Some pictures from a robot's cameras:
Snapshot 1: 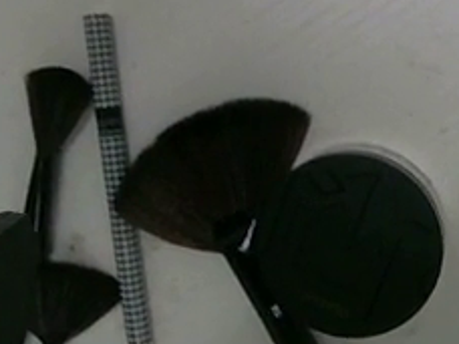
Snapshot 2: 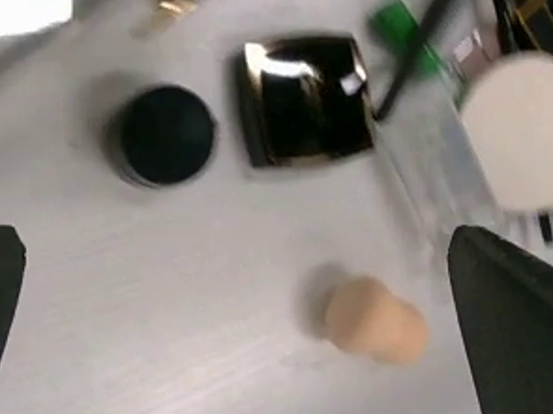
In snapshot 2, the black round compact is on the left.
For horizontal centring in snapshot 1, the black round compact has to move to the left.
